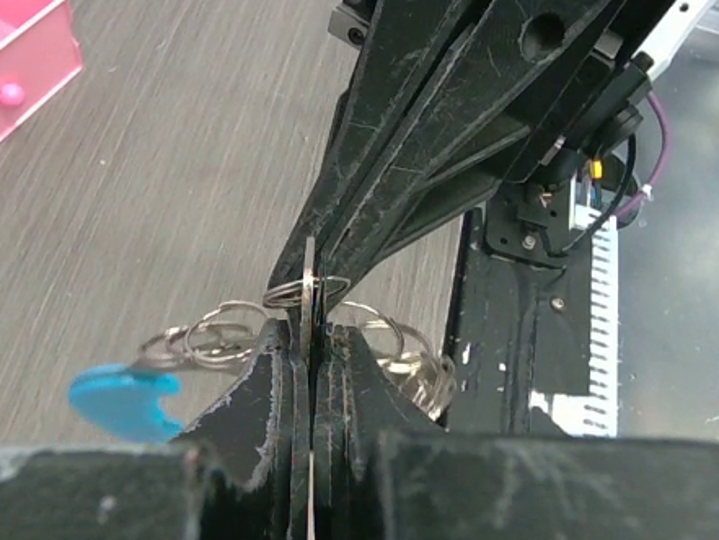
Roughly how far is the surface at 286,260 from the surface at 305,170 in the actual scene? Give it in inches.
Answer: 15.1 in.
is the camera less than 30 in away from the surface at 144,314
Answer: Yes.
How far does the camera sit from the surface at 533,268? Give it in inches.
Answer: 20.5 in.
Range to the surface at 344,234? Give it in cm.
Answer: 14.1 cm.
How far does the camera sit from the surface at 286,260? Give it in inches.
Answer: 5.9 in.
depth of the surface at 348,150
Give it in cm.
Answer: 13.9 cm.
